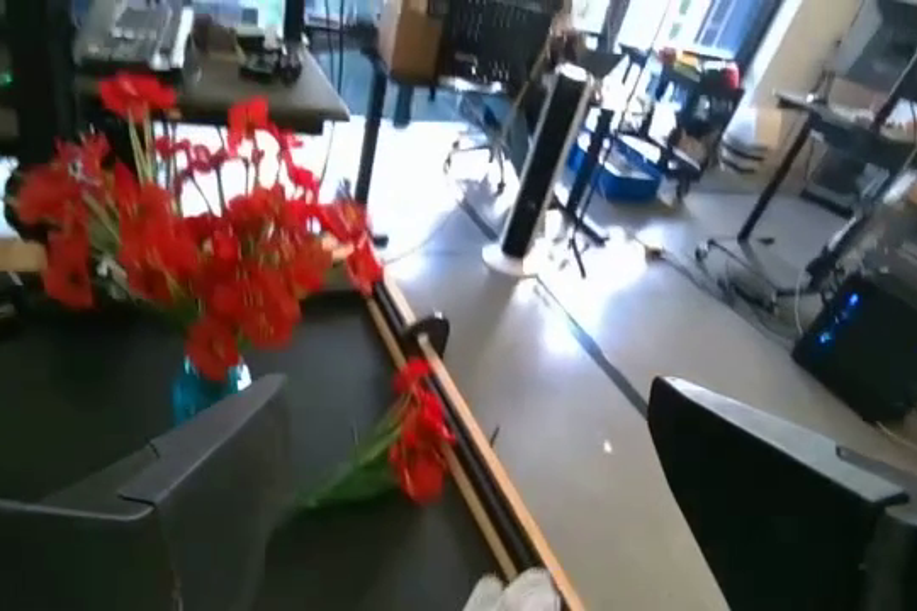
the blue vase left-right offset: Left: 21.5cm
